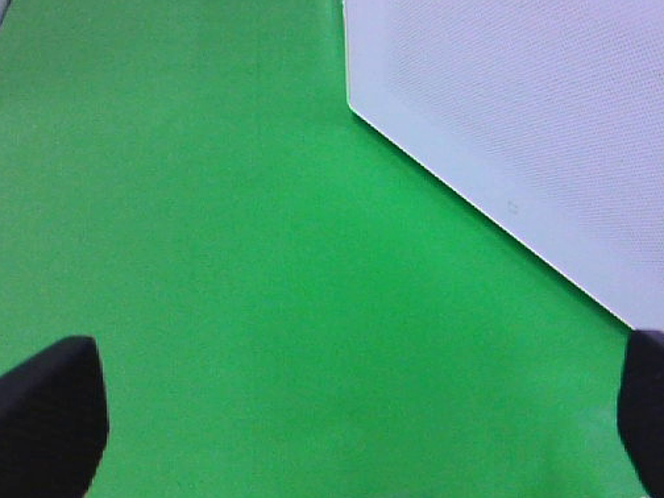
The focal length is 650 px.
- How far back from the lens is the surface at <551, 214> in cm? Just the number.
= 40.2
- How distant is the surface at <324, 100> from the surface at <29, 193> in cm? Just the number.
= 24.4
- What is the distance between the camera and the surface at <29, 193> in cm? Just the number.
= 51.1
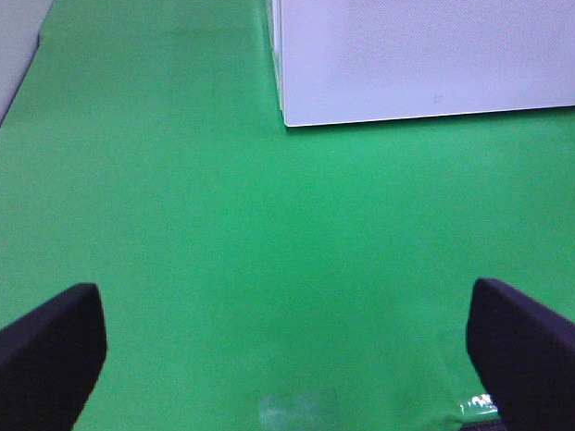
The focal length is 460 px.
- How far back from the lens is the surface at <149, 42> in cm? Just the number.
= 65.6
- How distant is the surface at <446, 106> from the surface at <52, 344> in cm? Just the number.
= 51.9
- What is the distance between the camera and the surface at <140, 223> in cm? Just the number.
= 46.3
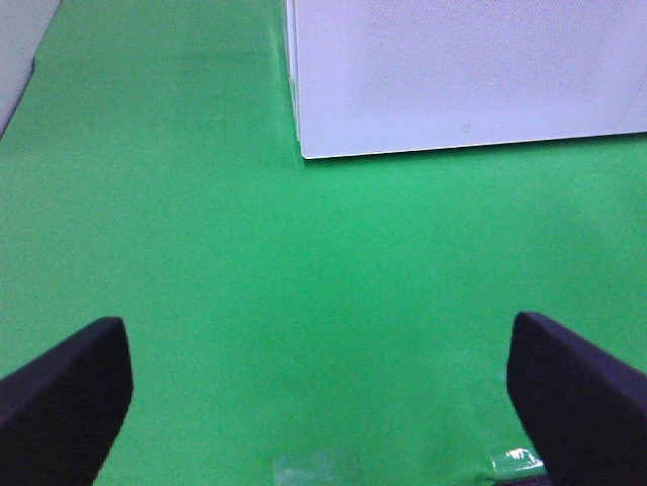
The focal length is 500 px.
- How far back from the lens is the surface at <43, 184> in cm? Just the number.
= 52.9
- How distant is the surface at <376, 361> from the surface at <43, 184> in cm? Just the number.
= 39.0
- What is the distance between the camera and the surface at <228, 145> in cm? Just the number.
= 56.8
